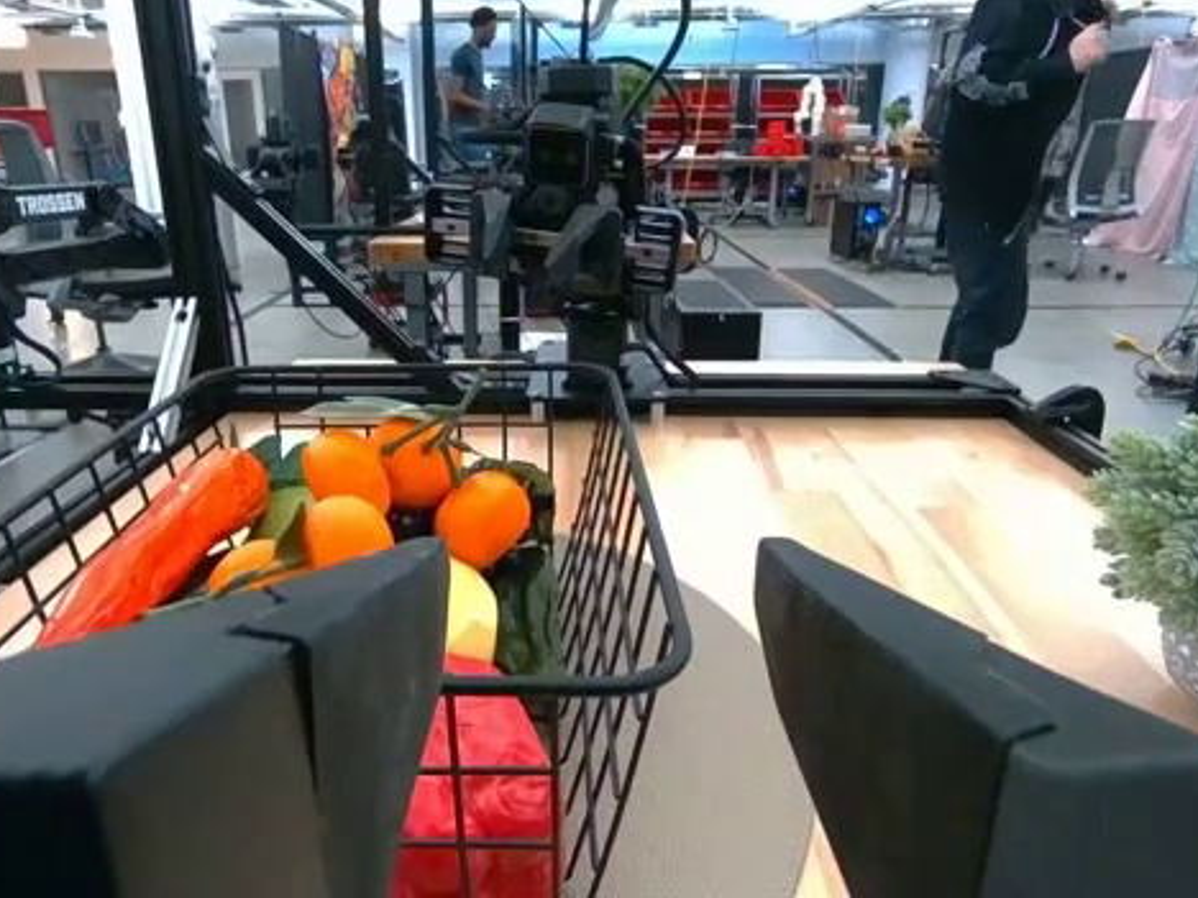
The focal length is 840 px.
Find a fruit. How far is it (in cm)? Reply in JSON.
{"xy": [482, 515], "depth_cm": 36.0}
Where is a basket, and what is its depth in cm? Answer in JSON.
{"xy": [579, 694], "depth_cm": 19.2}
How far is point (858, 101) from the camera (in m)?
4.808
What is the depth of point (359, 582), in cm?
8.7
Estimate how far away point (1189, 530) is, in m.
0.336
